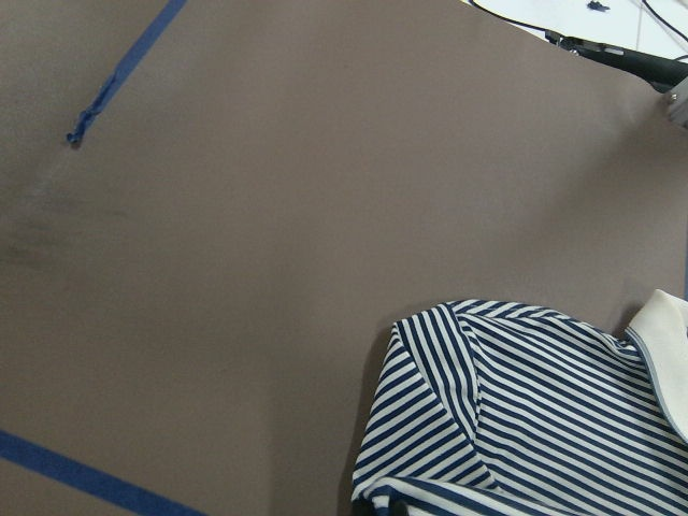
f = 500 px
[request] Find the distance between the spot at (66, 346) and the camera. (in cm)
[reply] 24.2
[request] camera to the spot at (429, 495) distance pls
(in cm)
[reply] 21.0
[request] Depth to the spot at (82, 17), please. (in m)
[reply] 0.317
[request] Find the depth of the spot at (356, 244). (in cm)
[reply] 29.9
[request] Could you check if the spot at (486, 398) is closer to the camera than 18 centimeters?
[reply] no
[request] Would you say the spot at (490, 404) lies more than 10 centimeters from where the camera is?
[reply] yes
